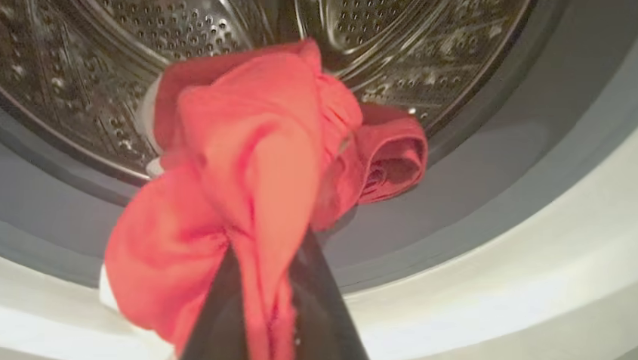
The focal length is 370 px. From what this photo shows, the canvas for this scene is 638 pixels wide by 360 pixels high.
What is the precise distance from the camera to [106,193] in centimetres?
25.5

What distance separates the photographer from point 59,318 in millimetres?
251

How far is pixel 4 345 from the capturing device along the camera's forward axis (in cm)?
23.6

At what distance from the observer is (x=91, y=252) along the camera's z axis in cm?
22.0

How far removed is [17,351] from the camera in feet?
0.795

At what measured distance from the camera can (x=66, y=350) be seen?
25.5 cm

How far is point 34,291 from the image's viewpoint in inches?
9.14

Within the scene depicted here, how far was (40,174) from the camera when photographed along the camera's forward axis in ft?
0.768
